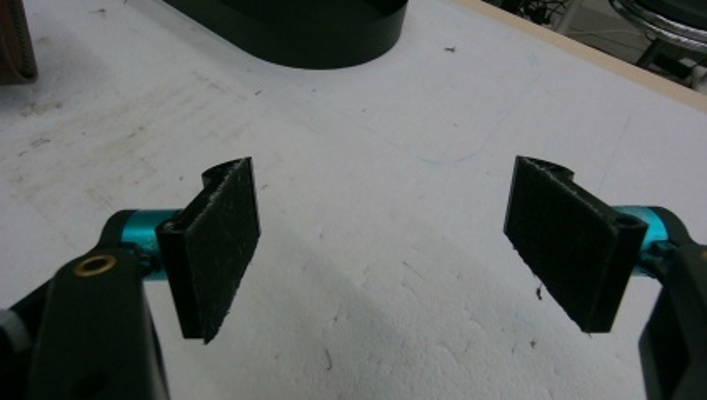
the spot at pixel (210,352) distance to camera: 14.2cm.
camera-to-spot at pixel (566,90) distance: 27.6cm.
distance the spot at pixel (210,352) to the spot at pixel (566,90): 29.4cm.
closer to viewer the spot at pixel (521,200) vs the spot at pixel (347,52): The spot at pixel (521,200).
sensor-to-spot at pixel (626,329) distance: 16.4cm.
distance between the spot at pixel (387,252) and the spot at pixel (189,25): 24.0cm.
